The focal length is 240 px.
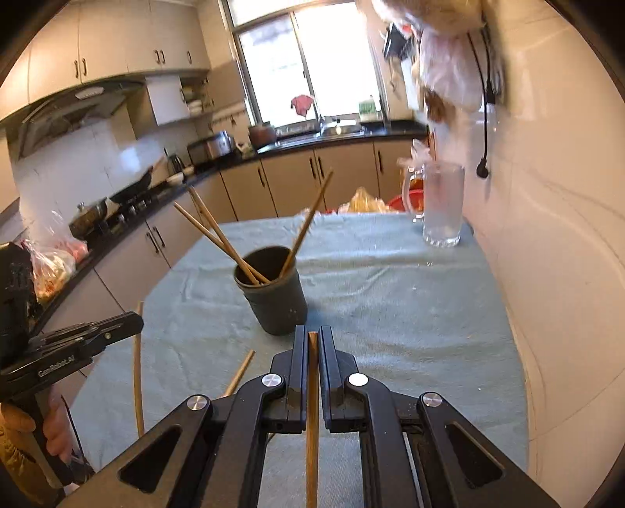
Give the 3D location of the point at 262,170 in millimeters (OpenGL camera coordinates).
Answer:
(-301, 654, -1478)

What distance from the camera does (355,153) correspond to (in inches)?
49.89

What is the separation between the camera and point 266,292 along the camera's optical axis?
0.27 meters

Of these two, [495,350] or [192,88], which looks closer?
[495,350]

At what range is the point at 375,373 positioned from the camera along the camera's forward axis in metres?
0.25

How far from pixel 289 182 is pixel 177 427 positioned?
1.57m

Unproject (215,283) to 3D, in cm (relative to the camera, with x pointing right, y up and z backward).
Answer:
(-18.4, -2.8, -45.5)

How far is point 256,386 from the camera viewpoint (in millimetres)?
74

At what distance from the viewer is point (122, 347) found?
1.148ft

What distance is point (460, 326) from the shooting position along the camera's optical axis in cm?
26.4

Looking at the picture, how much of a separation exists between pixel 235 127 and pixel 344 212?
1575 mm

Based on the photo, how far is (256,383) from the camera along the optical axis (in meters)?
0.07

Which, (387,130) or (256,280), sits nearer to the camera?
(256,280)

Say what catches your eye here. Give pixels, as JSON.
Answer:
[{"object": "clear glass mug", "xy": [441, 203]}]

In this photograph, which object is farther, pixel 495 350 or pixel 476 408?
pixel 495 350

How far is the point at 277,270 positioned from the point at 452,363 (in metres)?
0.26

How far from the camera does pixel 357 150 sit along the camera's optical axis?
1253 millimetres

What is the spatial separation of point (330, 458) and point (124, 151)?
1980 mm
